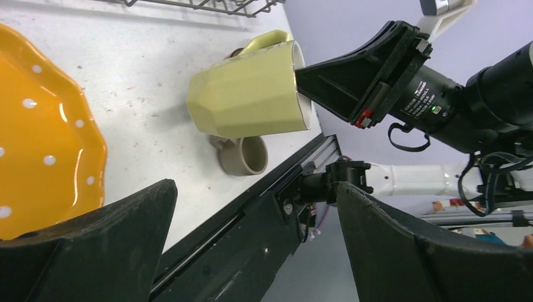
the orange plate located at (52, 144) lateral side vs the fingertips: Left.
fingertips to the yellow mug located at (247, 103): 11 centimetres.
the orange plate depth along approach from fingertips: 5 centimetres.
